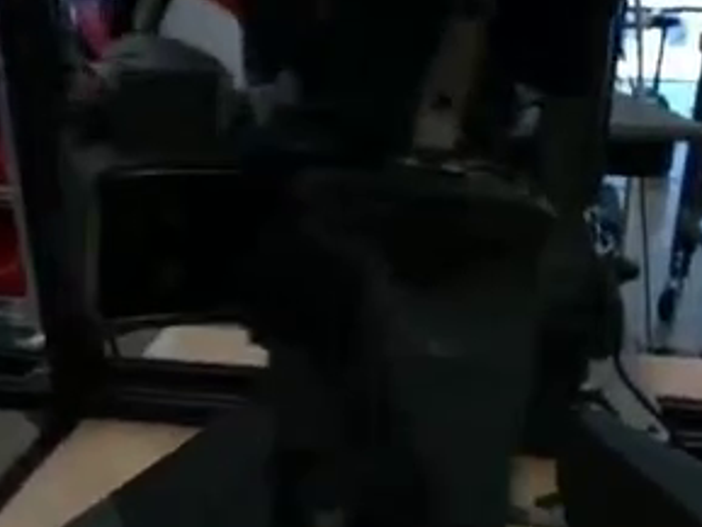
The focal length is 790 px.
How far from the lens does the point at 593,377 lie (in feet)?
1.897

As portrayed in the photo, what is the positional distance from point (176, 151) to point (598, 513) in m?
0.149

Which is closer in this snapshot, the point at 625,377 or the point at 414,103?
the point at 414,103

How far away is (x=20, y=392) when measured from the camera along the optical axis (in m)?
0.607

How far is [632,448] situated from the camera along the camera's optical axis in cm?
8.6

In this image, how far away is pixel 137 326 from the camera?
0.702ft

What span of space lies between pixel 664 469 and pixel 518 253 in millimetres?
100

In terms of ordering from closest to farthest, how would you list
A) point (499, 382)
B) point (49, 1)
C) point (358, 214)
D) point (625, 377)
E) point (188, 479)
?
1. point (188, 479)
2. point (499, 382)
3. point (358, 214)
4. point (49, 1)
5. point (625, 377)

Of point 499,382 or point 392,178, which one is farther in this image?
point 392,178

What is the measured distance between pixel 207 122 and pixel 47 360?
0.439m

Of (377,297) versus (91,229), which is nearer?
(377,297)

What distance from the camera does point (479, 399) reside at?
0.158 m

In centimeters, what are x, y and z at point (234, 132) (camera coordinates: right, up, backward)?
(-3.1, 3.5, -21.0)

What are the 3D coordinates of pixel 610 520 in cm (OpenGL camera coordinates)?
(2.9, -2.9, -8.6)

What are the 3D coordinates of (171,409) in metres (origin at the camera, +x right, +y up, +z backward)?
(-0.139, -0.113, -0.598)

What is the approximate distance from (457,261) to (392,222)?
17mm

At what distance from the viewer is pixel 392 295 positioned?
17.2 cm

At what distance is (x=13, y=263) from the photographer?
2.123 metres

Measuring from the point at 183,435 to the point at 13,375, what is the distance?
0.527 ft

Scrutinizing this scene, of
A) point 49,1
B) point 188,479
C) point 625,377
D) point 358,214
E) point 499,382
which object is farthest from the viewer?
point 625,377

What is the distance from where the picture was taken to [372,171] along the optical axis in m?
0.186

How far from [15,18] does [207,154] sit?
1.210 ft

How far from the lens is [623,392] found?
1.865 ft
